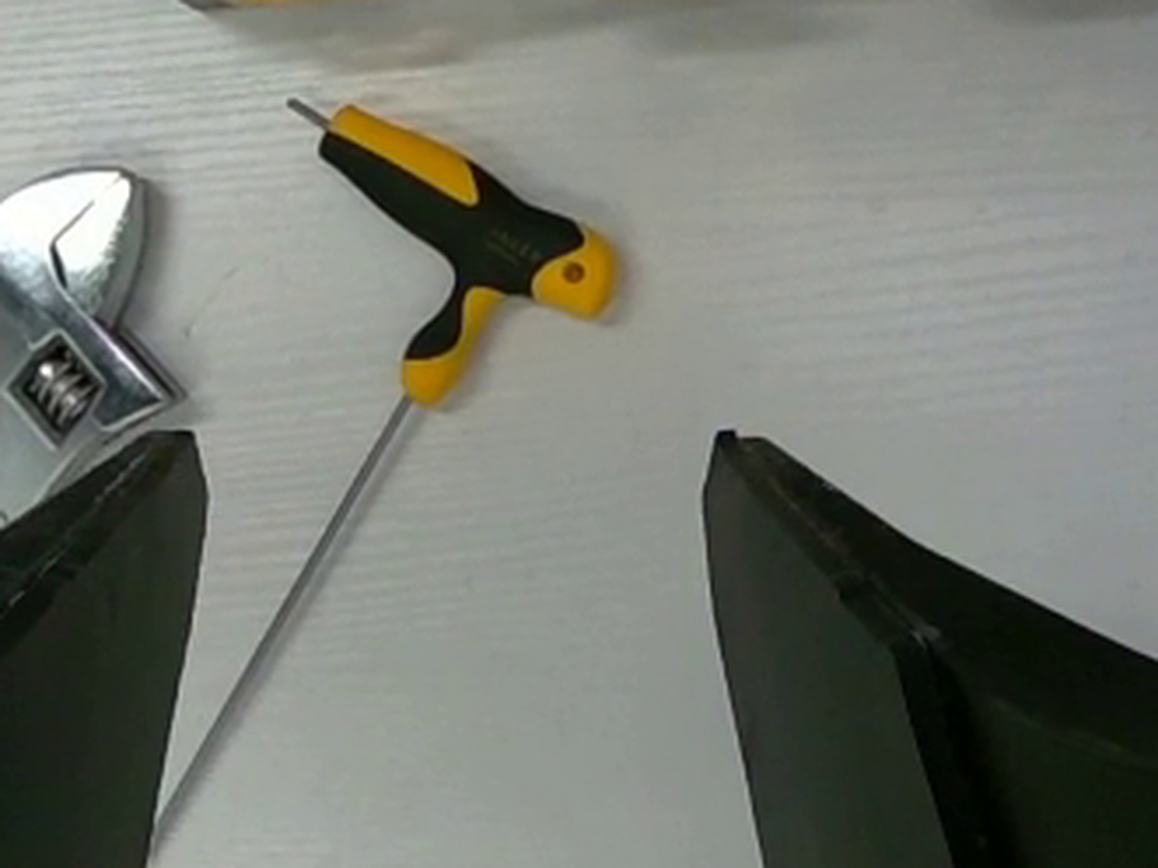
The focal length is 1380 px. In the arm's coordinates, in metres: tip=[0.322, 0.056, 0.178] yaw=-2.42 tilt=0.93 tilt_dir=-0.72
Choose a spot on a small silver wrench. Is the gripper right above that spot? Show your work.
Small silver wrench: pixel (75, 383)
Where the gripper would land: (590, 409)
Gap right in the picture ≈ -0.124 m
Gap up in the picture ≈ 0.006 m
Picture right, in the arm's axes = (cos(yaw), sin(yaw)) = (cos(-2.42), sin(-2.42)) = (-0.751, -0.661)
Picture up, in the arm's axes = (-sin(yaw), cos(yaw)) = (0.661, -0.751)
Move = gap right × picture right + gap up × picture up = -0.124 × (-0.751, -0.661) + 0.006 × (0.661, -0.751) = (0.097, 0.077) m
Goal = tip + move = (0.322, 0.056) + (0.097, 0.077) = (0.419, 0.133) m
Distance to move = √(0.097² + 0.077²) = 0.124 m
Lined up (within 0.02 m)? 0.124 ≥ 0.02, so no
